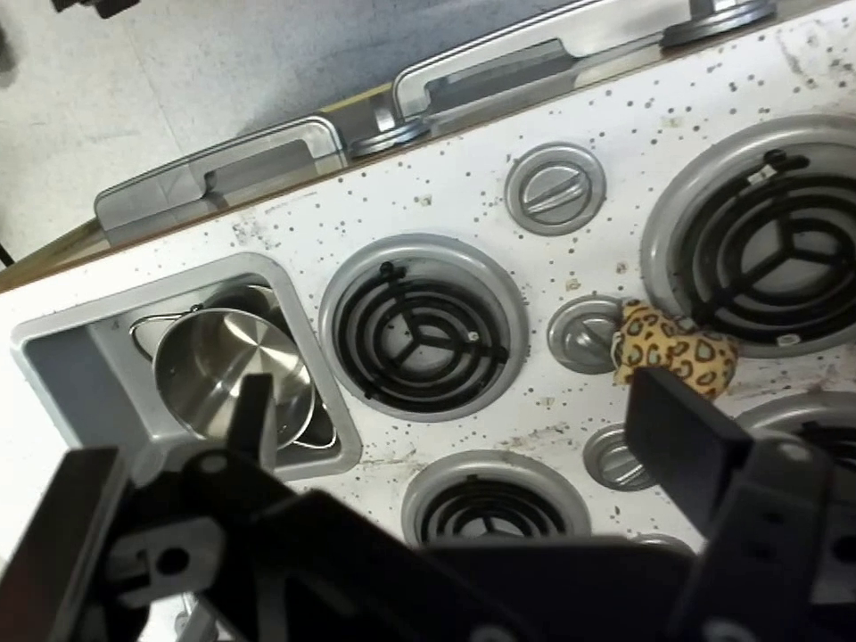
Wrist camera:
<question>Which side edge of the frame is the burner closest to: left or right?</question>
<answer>right</answer>
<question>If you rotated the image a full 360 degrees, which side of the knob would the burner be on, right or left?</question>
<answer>right</answer>
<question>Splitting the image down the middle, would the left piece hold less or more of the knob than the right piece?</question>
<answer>less</answer>
